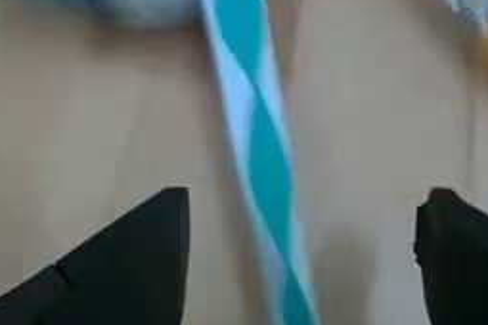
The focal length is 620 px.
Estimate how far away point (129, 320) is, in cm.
7.5
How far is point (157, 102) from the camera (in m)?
0.138
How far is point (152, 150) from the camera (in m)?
0.133
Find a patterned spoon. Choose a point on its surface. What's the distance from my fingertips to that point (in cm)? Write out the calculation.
Where the fingertips would meet: at (301, 214), depth ≈ 10.9 cm
Patterned spoon: at (247, 108), depth ≈ 12.3 cm
Forward = object depth − fingertip depth = 12.3 − 10.9 = 1.4 cm
Right of the fingertips ≈ -0.9 cm
Down from the fingertips ≈ -1.9 cm
Straight-line distance = √(forward² + right² + down²) = √(1.4² + (-0.9)² + (-1.9)²) = 2.5 cm
